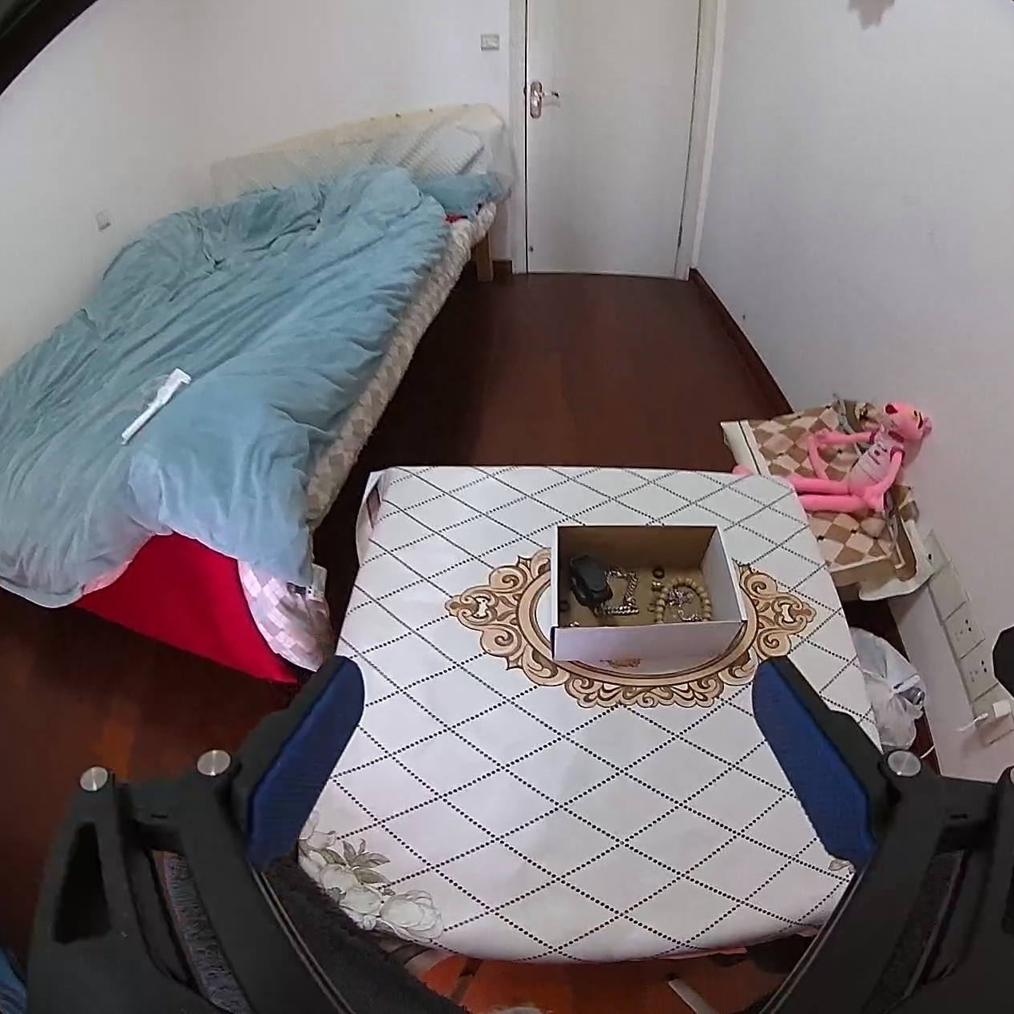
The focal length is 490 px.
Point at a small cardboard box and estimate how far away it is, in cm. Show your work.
Location: (681, 550)
Endpoints: (647, 526), (647, 673)
Size in pixels = 673 - 526 = 147 px
Physical size ≈ 15.4 cm
Depth = focal length * physical size / size in pixels = 490 * 15.4 / 147 = 51.3 cm
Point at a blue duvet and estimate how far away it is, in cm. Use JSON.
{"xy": [277, 294], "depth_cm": 85.7}
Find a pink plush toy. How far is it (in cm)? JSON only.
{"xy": [872, 475], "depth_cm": 86.1}
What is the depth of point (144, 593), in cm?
60.2
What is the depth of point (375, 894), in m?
0.309
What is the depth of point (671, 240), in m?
2.222
